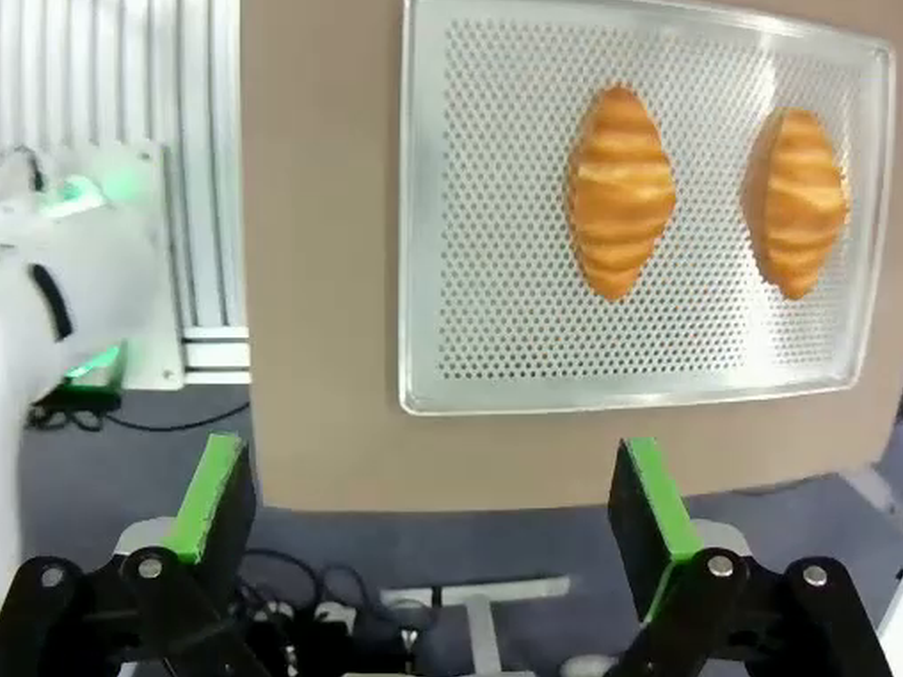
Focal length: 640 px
Physically, the golden croissant-shaped bread at column 621, row 185 is about 14.3 cm in length.
The golden croissant-shaped bread at column 621, row 185 is approximately 7.1 cm in width.
Measured from the camera, the perforated metal tray at column 507, row 64 is 42.5 cm away.
